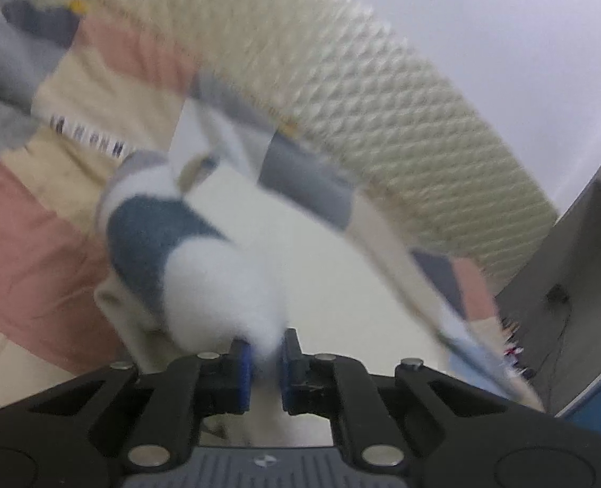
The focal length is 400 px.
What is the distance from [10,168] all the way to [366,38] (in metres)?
0.857

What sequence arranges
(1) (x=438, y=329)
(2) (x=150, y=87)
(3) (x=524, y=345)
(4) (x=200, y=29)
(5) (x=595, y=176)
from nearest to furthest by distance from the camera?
(2) (x=150, y=87) → (1) (x=438, y=329) → (4) (x=200, y=29) → (5) (x=595, y=176) → (3) (x=524, y=345)

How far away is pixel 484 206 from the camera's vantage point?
3.803 ft

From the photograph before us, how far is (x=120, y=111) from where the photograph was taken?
51.5 cm

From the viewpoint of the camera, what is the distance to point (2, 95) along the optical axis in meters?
0.391

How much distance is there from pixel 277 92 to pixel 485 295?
2.492 ft

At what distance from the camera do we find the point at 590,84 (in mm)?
1107

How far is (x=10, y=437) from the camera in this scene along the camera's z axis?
5.2 cm

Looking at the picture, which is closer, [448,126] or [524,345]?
[448,126]

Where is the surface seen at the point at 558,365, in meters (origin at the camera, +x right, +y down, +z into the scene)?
(1.110, 0.506, 1.376)

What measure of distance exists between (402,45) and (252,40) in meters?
0.387

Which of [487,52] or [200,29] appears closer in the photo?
[200,29]

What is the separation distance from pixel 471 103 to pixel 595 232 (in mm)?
832

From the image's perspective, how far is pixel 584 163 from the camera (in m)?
1.269

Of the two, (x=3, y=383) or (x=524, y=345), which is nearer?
(x=3, y=383)

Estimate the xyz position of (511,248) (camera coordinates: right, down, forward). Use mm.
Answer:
(741, 15, 1258)

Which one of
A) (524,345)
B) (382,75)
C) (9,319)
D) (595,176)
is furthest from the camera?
(524,345)

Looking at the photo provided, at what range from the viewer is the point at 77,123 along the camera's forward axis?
0.441 m

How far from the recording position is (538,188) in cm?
117.4

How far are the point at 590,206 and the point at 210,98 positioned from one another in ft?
4.796

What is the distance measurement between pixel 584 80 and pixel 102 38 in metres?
1.518

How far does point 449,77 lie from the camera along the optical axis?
1.049m

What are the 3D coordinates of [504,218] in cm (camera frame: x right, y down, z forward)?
(67.5, -8.3, 119.3)
